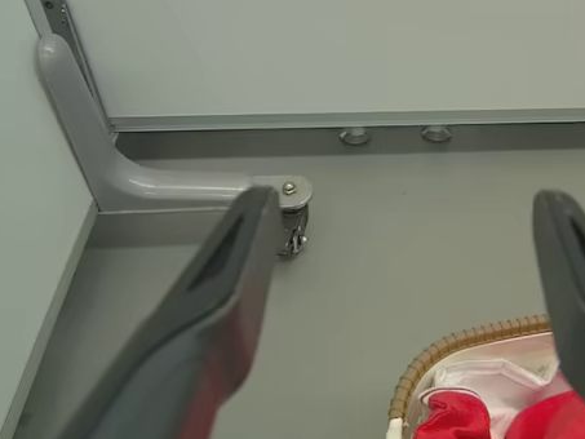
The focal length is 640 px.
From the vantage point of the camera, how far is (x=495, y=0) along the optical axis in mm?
611

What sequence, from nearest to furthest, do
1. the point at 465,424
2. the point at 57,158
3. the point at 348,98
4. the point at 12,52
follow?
the point at 465,424
the point at 12,52
the point at 57,158
the point at 348,98

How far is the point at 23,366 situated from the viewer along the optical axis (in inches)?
20.55

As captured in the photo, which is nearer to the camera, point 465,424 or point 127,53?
point 465,424

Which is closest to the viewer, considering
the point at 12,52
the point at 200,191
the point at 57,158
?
the point at 12,52

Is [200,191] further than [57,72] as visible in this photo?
Yes

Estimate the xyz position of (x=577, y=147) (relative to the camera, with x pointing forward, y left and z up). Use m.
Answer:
(0.767, -0.369, 0.091)

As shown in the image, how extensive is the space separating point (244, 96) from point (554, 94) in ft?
1.16

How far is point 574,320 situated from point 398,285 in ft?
1.87

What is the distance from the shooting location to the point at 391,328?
0.61 m

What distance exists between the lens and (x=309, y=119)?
73.2 cm

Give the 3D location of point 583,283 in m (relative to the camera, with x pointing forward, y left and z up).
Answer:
(0.082, -0.040, -0.009)

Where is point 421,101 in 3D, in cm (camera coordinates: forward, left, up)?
(70.8, -15.1, 13.6)

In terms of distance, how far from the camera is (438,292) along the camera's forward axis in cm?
63.4

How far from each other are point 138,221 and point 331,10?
12.35 inches

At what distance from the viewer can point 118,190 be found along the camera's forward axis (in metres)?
0.63

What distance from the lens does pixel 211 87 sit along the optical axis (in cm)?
70.5

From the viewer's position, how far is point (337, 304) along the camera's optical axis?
0.64 metres

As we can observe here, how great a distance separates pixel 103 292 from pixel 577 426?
1.576 ft

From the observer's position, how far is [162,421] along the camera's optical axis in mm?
74

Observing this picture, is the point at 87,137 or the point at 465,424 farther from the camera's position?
the point at 87,137

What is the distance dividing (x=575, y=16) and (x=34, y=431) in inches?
25.39

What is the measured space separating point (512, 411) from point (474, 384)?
41mm
